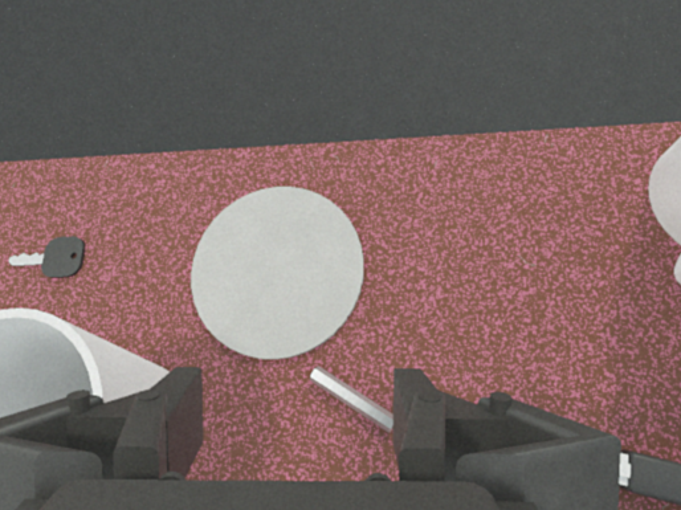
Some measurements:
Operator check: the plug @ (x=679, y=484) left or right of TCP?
Right
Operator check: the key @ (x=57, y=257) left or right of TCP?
Left
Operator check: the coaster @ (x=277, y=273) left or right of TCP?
Left
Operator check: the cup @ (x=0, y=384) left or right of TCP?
Left
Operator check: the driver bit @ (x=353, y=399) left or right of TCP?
Right
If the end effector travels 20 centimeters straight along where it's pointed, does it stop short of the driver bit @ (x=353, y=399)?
No
